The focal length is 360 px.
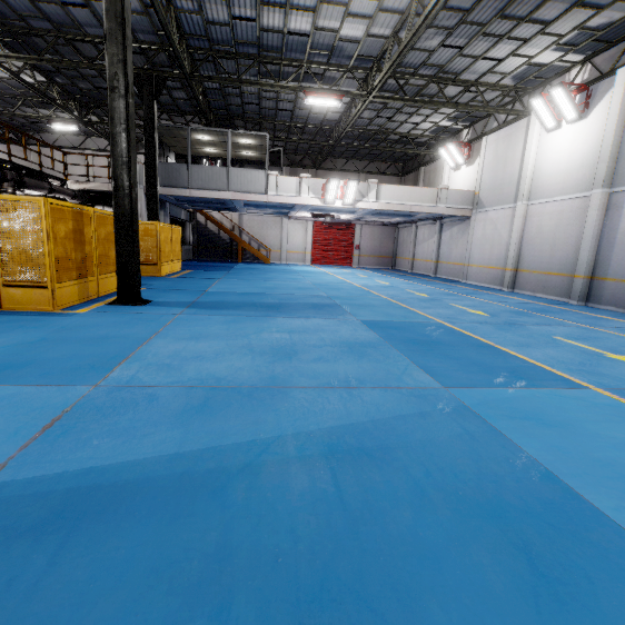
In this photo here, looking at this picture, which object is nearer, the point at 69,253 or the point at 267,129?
the point at 69,253

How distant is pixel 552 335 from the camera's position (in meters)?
7.83

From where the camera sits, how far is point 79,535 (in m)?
1.87

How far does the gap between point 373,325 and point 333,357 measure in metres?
2.68

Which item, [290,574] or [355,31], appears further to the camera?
[355,31]

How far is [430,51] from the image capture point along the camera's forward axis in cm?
1392

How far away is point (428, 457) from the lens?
284 cm

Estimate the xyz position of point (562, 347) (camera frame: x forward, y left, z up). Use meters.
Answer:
(6.78, -4.66, -0.66)

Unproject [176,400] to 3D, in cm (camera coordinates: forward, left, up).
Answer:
(354, 138, -89)

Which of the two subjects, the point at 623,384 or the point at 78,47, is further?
the point at 78,47

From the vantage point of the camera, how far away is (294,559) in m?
1.82

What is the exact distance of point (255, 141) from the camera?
19.9 metres

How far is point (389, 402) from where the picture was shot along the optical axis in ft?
12.6

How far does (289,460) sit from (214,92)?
68.9ft

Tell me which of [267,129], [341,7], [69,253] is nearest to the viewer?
[69,253]

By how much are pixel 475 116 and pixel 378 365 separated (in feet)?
68.2

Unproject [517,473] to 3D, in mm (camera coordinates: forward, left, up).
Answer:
(2715, -1551, -1221)

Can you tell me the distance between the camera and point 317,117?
21.6m

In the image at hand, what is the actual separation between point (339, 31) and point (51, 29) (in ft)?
36.1

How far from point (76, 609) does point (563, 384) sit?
5433 millimetres

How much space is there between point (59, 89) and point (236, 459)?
24.3 metres

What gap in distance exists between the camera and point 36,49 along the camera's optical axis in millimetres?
15098

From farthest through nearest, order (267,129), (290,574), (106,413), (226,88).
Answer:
(267,129) > (226,88) > (106,413) > (290,574)
